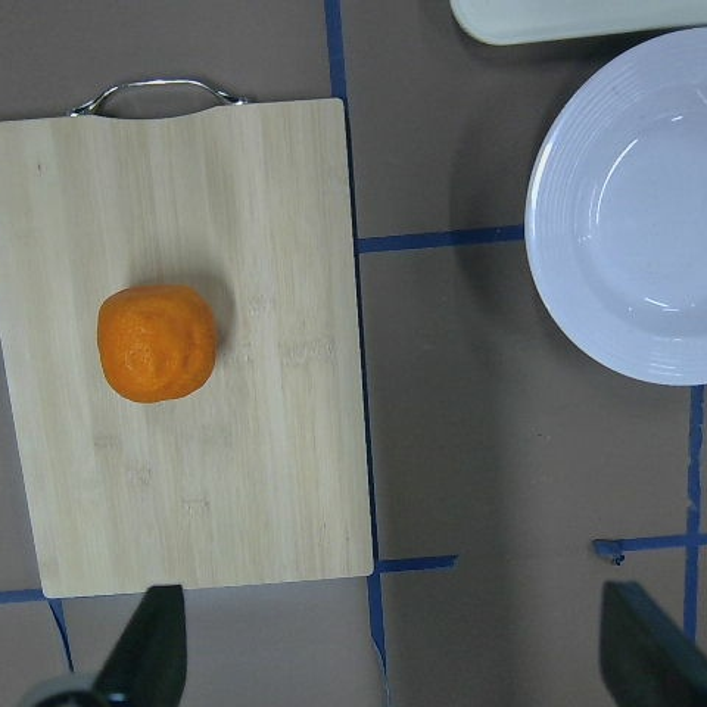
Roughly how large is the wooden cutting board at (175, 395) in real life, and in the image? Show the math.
Actual size ≈ 32.7 cm
Endpoints: (156, 120), (189, 587)
Size in the image = √((189 - 156)² + (587 - 120)²) = 468 px
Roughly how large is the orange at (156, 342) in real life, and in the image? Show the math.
Actual size ≈ 6.8 cm
Endpoints: (99, 349), (215, 336)
Size in the image = √((215 - 99)² + (349 - 336)²) = 117 px
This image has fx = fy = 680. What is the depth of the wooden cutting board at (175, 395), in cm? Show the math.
Depth = focal length · actual size / size in the image = 680 · 32.7 / 468 = 47.5 cm
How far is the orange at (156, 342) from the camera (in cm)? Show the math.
Depth = focal length · actual size / size in the image = 680 · 6.8 / 117 = 39.5 cm
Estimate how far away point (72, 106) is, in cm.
44.4
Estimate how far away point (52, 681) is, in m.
0.52
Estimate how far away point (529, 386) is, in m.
0.48
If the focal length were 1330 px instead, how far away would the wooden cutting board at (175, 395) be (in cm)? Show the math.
Depth = focal length · actual size / size in the image = 1330 · 32.7 / 468 = 92.9 cm
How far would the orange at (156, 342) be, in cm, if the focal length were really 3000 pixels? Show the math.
Depth = focal length · actual size / size in the image = 3000 · 6.8 / 117 = 174.4 cm
